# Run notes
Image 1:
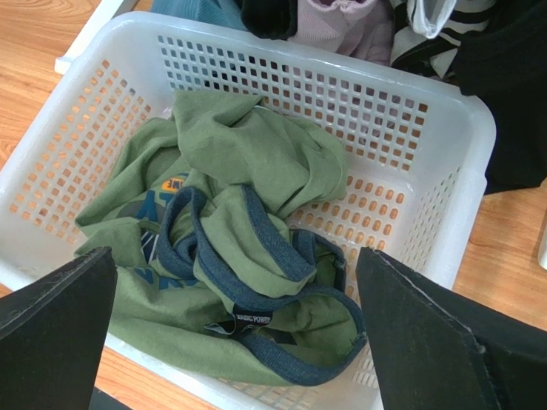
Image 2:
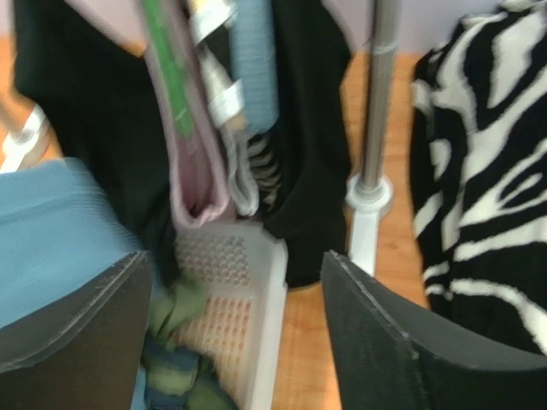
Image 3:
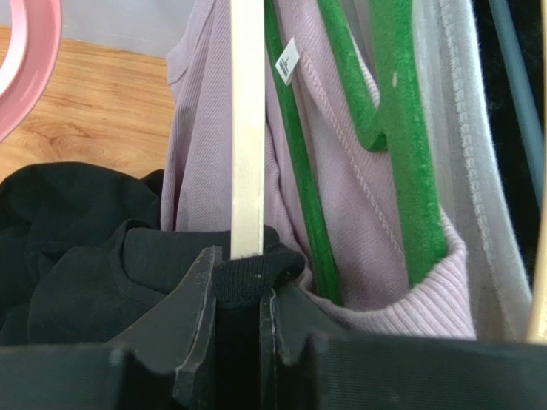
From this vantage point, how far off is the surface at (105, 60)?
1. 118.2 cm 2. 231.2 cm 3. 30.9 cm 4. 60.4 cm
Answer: 4
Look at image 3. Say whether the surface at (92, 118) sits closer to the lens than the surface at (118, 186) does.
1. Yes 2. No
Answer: 2
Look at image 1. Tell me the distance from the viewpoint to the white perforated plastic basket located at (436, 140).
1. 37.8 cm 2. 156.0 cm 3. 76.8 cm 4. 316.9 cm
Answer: 1
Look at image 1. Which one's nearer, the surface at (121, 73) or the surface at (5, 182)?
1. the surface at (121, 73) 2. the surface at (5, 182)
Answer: 2
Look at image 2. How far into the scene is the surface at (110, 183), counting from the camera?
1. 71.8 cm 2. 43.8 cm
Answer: 2
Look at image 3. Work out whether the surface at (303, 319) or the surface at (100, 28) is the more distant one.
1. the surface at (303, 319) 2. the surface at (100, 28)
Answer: 2
